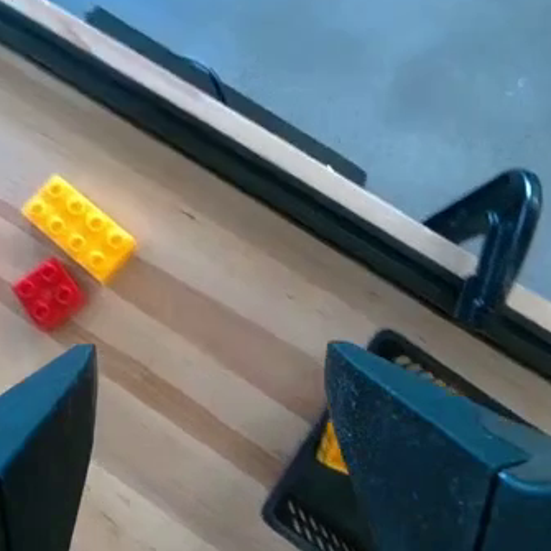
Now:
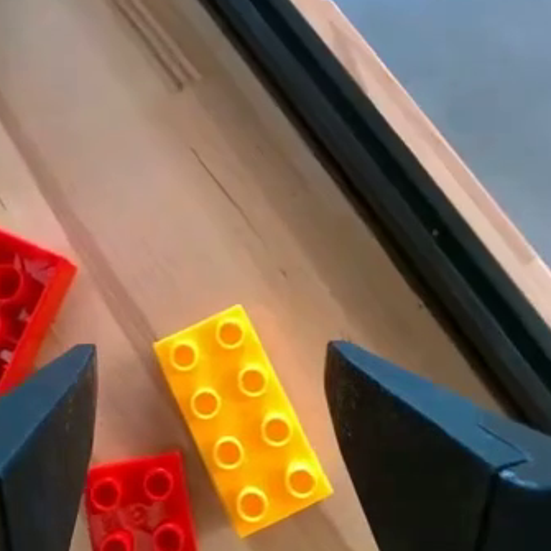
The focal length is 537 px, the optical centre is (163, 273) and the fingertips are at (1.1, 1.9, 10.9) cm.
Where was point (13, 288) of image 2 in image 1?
out of view
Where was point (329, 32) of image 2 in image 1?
[58, 23]
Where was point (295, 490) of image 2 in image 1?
[114, 245]
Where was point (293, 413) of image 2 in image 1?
[100, 211]
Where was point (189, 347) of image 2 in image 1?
[38, 204]
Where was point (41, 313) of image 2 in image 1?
out of view
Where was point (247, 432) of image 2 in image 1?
[82, 229]
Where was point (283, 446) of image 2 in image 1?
[102, 228]
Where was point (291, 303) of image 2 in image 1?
[87, 167]
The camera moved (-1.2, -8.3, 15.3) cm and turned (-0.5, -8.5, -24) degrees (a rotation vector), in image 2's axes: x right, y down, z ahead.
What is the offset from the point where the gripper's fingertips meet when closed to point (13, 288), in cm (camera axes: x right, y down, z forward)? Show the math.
Same point in image 1: out of view, so can't triangulate
Estimated depth ≈ 18.3 cm
Right of the camera = (x − centre x) × depth / focal length = (13 − 163) × 18.3 / 537 = -5.1 cm
Down from the camera = (y − centre y) × depth / focal length = (288 − 273) × 18.3 / 537 = 0.5 cm
From the fingertips = (right, down, depth) − fingertips = (-5.1, 0.5, 18.3) − (1.1, 1.9, 10.9) = (-6.2, -1.4, 7.4) cm
Between the fingers? no
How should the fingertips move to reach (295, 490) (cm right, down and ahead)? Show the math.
Same point in image 1: (114, 245)
Lens distortion: small
Without the rotation = (114, 245) rotated by (0.5, 8.5, 24) degrees = (208, 239)
Disparity in y = 239 − 490 = -251 px
Pixels from centre = 239 − 273 = -34 px
Depth = (focal length × move down − pixels from centre × move ahead) / disparity = (537 × (-8.3) − (-34) × 15.3) / (-251) = (-4457.1 − (-520.2)) / (-251) = -3936.9 / (-251) = 15.7 cm
Right of the camera = (x − centre x) × depth / focal length = (295 − 163) × 15.7 / 537 = 3.9 cm
Down from the camera = (y − centre y) × depth / focal length = (490 − 273) × 15.7 / 537 = 6.3 cm
From the fingertips = (right, down, depth) − fingertips = (3.9, 6.3, 15.7) − (1.1, 1.9, 10.9) = (2.8, 4.4, 4.8) cm
Between the fingers? no
